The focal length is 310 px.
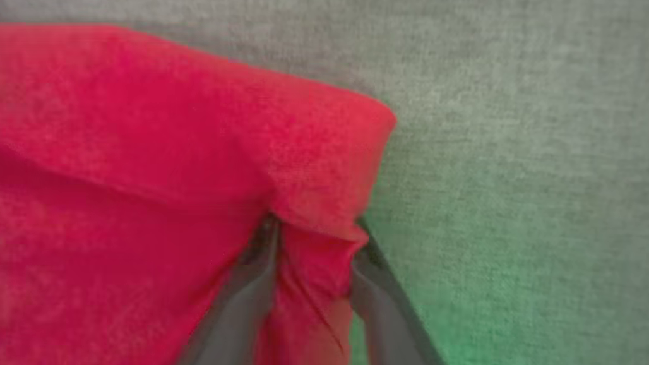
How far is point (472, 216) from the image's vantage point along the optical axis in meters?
0.089

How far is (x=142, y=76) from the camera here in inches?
3.09

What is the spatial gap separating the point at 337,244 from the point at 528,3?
0.264 ft

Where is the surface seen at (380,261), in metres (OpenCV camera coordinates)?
(0.014, 0.019, 0.079)

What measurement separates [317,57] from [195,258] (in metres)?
0.068

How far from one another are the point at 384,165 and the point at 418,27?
0.038 m

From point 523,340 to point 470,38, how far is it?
0.086m

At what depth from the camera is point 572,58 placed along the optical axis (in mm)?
81

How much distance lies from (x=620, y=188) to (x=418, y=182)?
0.052 meters

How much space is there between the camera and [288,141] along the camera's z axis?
3.08 inches

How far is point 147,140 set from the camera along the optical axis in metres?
0.085

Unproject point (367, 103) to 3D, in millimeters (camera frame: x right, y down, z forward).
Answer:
(11, -21, 81)

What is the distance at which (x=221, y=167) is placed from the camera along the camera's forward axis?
85 mm

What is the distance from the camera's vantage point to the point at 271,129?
0.078 m

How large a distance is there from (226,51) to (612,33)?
103mm

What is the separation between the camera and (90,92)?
81 mm

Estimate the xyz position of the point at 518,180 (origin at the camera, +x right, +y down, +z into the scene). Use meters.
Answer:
(0.052, 0.000, 0.086)

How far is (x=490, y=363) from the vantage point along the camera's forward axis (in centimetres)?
9.5
